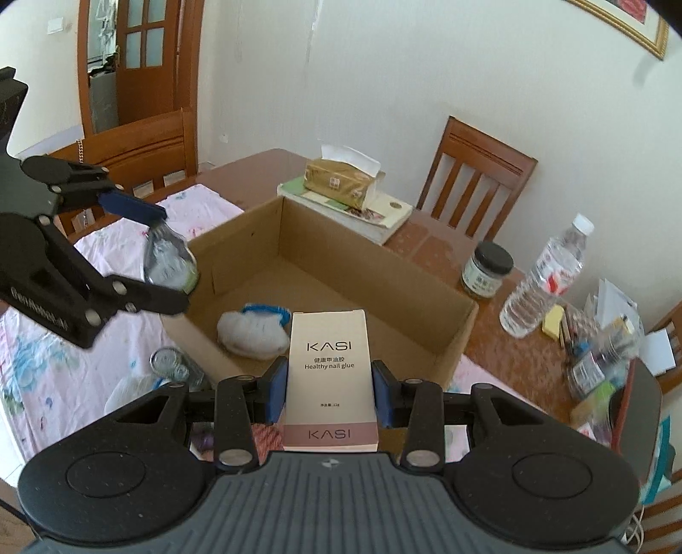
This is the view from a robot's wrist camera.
Query: Using depth, how far is point (238,298) from point (511,517)? Roughly is fine.
Result: They're about 40 centimeters apart.
Query: does point (360,86) sit further than 250 centimeters away from the lens
Return a boolean.
Result: false
Query: Is point (238,298) farther from the camera than point (511,517), or is it the other way around?
Result: The more distant is point (238,298).
Query: Kindly provide the distance between point (360,86) and point (355,419). Roughly is fine.
Result: Best guess: 144 centimeters.
